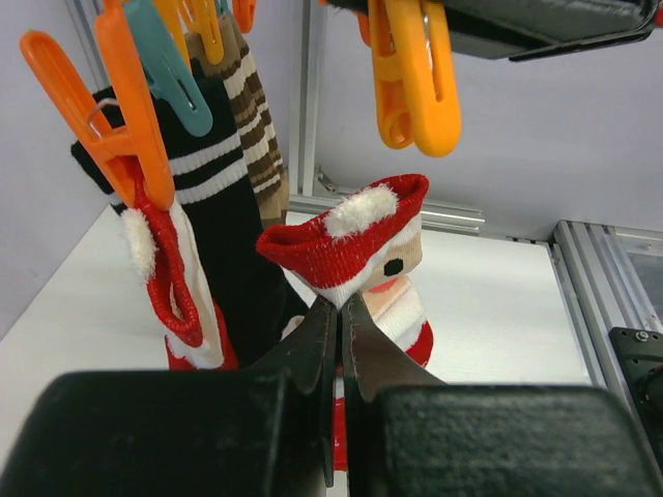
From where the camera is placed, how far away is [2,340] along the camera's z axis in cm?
46.6

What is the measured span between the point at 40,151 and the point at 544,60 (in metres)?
0.630

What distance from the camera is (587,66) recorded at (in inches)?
19.67

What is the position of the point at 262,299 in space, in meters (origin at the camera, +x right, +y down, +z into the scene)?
(-0.055, 0.037, 0.300)

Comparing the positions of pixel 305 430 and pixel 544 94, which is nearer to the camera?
pixel 305 430

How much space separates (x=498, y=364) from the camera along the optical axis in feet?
1.624

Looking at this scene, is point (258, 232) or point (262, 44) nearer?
point (258, 232)

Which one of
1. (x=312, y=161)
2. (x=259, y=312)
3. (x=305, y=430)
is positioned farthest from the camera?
(x=312, y=161)

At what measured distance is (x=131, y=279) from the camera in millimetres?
537

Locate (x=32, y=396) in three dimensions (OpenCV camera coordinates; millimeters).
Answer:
(-324, 157, 427)

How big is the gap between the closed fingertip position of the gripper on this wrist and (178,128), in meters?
0.109

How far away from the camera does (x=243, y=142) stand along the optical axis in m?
0.334

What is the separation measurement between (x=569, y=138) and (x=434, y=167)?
0.628 ft

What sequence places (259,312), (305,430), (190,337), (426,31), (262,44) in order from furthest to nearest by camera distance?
(262,44) > (259,312) > (190,337) > (426,31) > (305,430)

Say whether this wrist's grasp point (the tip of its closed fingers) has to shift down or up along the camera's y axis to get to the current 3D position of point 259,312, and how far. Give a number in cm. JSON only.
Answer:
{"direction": "down", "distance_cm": 2.8}

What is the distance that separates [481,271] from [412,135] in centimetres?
52.9

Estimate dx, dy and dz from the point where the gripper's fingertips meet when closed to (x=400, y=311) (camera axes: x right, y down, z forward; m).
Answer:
(0.023, 0.004, 0.004)

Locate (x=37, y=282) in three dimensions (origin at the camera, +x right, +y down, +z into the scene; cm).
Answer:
(-37.7, 4.2, 50.5)

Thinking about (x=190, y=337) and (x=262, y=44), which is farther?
(x=262, y=44)

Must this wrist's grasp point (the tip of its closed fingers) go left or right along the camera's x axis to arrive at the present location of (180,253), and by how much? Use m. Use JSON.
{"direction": "left", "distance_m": 0.053}

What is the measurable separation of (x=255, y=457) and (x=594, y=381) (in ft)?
1.891

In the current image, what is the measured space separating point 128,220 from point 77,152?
0.252 ft

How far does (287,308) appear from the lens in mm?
342

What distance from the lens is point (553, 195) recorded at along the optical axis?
646 mm

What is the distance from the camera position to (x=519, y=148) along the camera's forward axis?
0.595 m

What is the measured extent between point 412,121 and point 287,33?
45.8cm

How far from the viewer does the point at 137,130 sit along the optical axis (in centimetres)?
12.0
